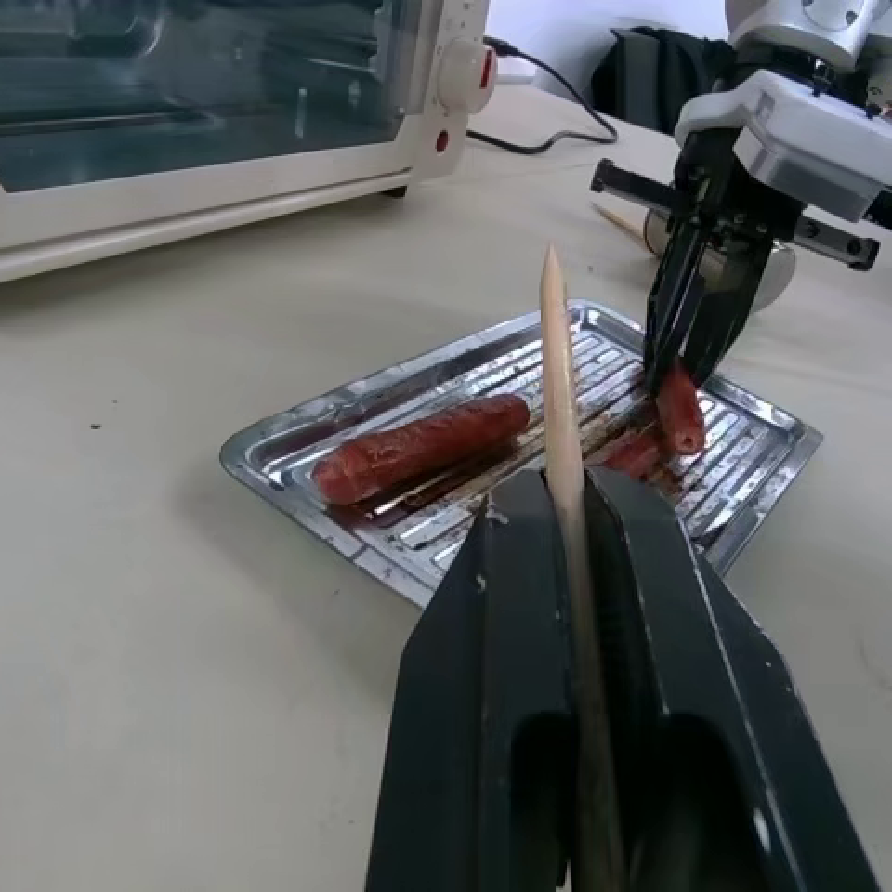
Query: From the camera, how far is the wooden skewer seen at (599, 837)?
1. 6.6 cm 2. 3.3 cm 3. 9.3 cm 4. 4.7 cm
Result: 1. 6.6 cm
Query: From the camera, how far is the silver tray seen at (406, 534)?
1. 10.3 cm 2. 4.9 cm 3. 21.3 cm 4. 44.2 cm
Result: 3. 21.3 cm
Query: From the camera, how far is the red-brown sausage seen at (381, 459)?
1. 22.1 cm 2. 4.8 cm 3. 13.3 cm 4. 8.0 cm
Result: 1. 22.1 cm
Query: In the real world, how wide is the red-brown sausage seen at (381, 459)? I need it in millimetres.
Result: 17 mm.
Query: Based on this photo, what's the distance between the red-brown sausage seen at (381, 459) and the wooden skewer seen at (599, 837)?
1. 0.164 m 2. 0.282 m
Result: 1. 0.164 m
